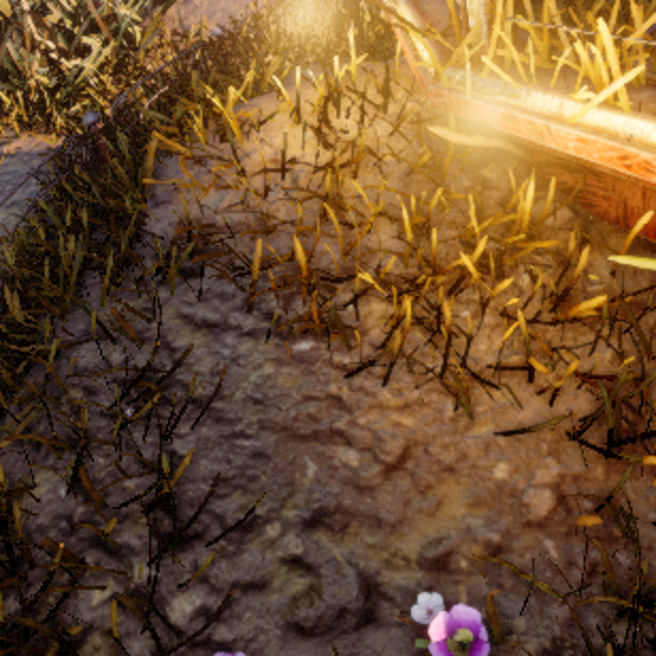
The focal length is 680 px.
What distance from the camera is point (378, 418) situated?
11.3ft

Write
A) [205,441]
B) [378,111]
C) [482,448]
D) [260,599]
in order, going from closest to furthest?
[260,599] → [482,448] → [205,441] → [378,111]

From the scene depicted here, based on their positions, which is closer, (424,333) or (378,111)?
(424,333)

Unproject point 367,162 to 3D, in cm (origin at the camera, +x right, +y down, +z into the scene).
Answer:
(25, -110, 433)

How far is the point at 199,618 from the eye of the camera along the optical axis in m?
2.90

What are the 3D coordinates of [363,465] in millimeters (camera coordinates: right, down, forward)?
(147, 576, 3260)

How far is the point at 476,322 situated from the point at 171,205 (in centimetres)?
229

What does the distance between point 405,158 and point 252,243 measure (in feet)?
3.70

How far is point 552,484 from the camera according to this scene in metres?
3.04

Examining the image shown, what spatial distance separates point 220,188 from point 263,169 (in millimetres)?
310

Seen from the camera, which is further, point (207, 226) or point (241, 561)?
point (207, 226)

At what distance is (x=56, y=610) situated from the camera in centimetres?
295

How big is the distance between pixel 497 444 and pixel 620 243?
1384 mm

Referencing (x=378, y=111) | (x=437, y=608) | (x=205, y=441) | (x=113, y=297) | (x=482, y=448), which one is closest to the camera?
(x=437, y=608)

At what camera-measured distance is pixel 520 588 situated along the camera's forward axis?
108 inches

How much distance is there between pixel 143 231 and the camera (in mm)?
4477

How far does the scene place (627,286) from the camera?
11.9ft

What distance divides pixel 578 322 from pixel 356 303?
112 centimetres

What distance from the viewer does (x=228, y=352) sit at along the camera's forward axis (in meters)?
3.85

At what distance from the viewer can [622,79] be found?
108 inches

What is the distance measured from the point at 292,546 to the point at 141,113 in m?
4.57

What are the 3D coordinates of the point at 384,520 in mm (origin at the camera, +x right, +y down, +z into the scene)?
(222, 753, 3045)

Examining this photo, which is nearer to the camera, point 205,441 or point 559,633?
point 559,633
